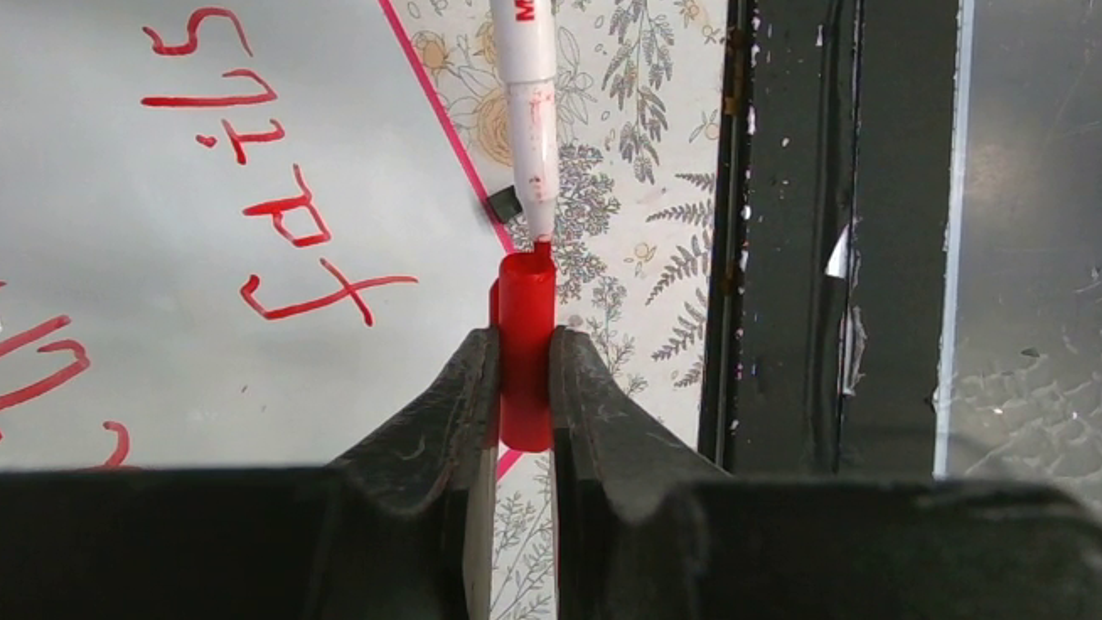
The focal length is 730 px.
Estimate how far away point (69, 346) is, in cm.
19.1
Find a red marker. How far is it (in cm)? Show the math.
Pixel: (523, 295)
Edge pixels: (524, 253), (524, 450)
Size in pixels = 450 - 253 = 197 px
True size ≈ 3.8 cm
Depth = focal length × true size / size in pixels = 730 × 3.8 / 197 = 14.1 cm
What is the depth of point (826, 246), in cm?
39.4
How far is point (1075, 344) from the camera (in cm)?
41.9
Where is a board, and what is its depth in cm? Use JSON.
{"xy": [165, 248], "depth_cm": 21.9}
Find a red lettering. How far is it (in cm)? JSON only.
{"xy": [349, 290], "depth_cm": 26.5}
